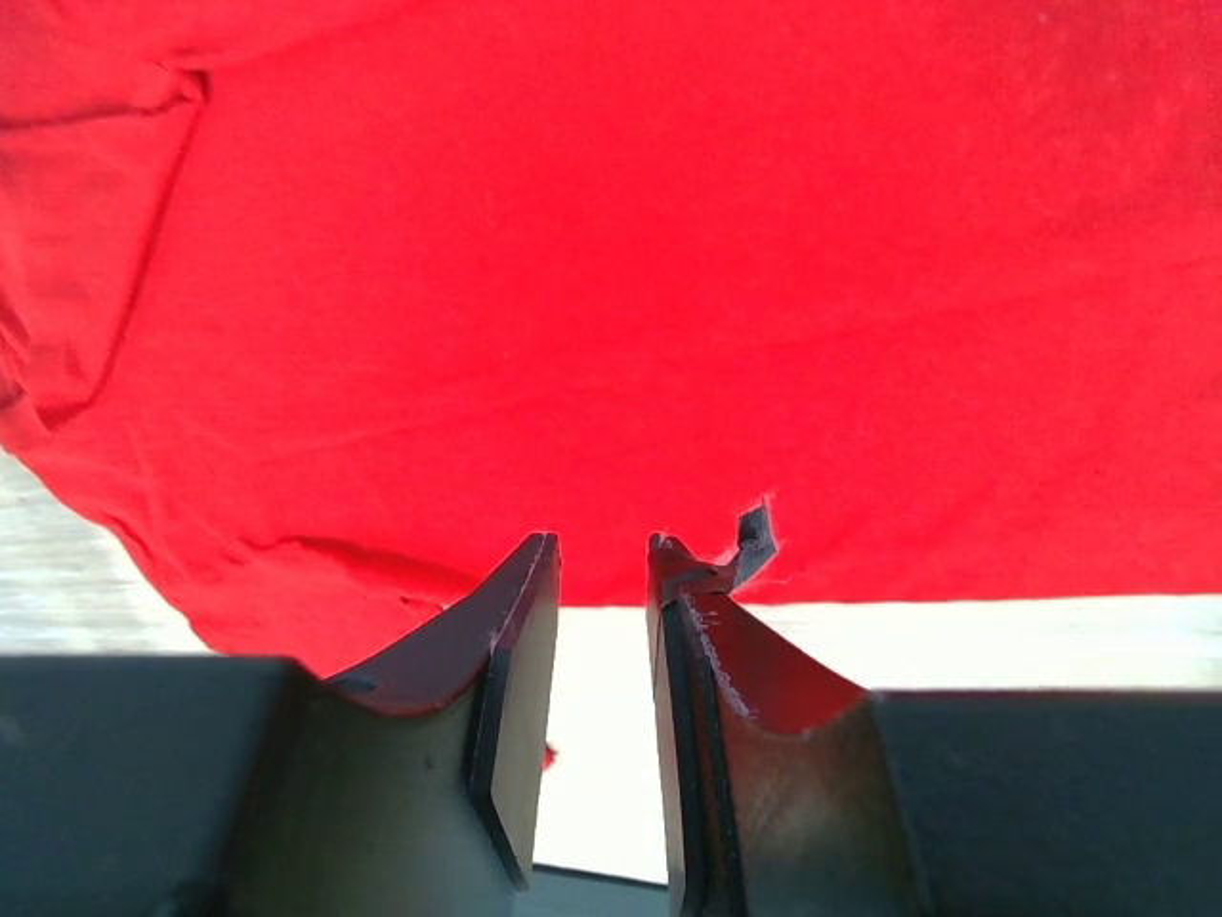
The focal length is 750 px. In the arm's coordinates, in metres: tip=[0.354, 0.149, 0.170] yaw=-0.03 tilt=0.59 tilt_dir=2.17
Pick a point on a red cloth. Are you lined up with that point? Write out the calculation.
Red cloth: pixel (388, 295)
Spot straight below the gripper: (757, 356)
Offset right in the image ≈ -0.162 m
Offset up in the image ≈ 0.011 m
Image right, in the arm's axes = (cos(yaw), sin(yaw)) = (cos(-0.03), sin(-0.03)) = (1.000, -0.030)
Image up, in the arm's axes = (-sin(yaw), cos(yaw)) = (0.030, 1.000)
Move = offset right · image right + offset up · image up = -0.162 · (1.000, -0.030) + 0.011 · (0.030, 1.000) = (-0.162, 0.016) m
Target = tip + move = (0.354, 0.149) + (-0.162, 0.016) = (0.192, 0.165) m
Length of the move = √((-0.162)² + 0.016²) = 0.163 m
Lined up (within 0.02 m)? 0.163 ≥ 0.02, so no
